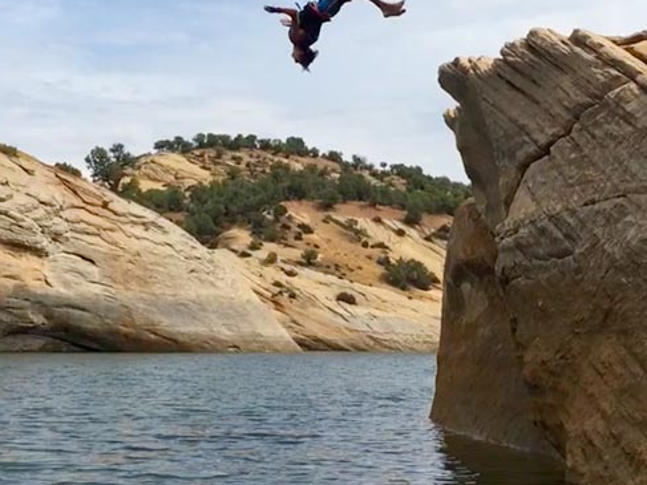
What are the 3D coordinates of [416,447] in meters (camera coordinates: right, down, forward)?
(1.65, 3.63, 20.27)

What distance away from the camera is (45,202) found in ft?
166

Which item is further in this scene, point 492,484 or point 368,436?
point 368,436

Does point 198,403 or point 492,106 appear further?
point 198,403

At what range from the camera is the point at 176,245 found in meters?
55.3

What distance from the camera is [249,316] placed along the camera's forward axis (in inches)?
2231

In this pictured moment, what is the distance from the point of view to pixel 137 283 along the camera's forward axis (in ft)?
170

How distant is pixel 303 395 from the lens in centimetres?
3080

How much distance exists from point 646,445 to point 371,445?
25.4 feet

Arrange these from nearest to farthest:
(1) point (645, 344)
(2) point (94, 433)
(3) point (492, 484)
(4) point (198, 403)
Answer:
(1) point (645, 344) < (3) point (492, 484) < (2) point (94, 433) < (4) point (198, 403)

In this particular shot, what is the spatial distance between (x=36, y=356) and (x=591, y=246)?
3401cm

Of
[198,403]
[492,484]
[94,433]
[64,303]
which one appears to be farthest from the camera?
[64,303]

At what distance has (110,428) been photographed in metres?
21.4

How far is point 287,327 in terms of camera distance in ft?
199

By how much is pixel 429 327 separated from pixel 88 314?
75.9 ft

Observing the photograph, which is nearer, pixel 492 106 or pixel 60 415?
pixel 492 106

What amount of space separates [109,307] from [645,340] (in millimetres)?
39191

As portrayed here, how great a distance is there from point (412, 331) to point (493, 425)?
142ft

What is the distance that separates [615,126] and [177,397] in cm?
1702

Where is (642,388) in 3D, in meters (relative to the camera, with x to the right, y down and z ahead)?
(3.73, 1.71, 13.35)

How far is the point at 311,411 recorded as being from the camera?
2649cm

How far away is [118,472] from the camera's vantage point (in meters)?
16.2

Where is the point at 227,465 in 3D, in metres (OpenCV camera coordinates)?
(-1.45, 3.39, 17.31)
